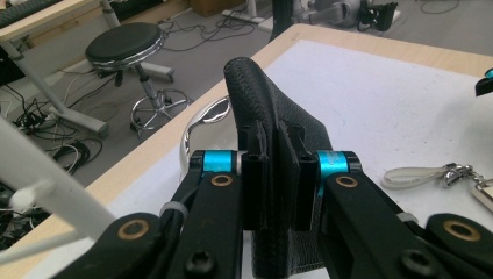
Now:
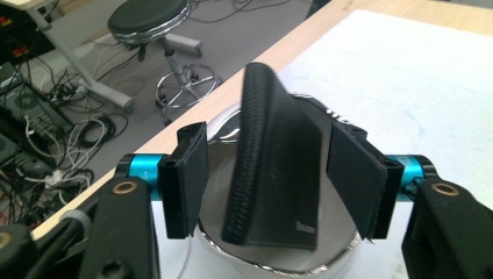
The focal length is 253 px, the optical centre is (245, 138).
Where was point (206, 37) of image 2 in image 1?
[177, 65]
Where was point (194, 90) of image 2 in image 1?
[168, 112]
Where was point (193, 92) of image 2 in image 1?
[167, 114]
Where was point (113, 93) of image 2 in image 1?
[86, 119]
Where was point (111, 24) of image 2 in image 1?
[88, 53]
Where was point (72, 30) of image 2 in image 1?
[44, 60]
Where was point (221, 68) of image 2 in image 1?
[192, 92]
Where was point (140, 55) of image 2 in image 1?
[117, 81]
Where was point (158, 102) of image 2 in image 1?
[134, 125]
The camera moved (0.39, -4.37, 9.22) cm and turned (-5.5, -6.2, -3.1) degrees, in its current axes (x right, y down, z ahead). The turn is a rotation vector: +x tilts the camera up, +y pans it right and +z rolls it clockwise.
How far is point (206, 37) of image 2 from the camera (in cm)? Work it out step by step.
In image 1: (177, 65)
Lens distortion: small
Corrected for the turn = (177, 65) rotated by (5.5, 6.2, 3.1) degrees = (209, 37)
Shift in x = 209 - 206 = 3 px, too small to triangulate
Depth by eye ≈ 169.7 cm
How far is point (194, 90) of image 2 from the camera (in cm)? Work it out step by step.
In image 1: (168, 112)
Lens distortion: small
Corrected for the turn = (168, 112) rotated by (5.5, 6.2, 3.1) degrees = (198, 85)
Shift in y = 85 - 90 = -5 px, too small to triangulate
Depth by eye ≈ 128.0 cm
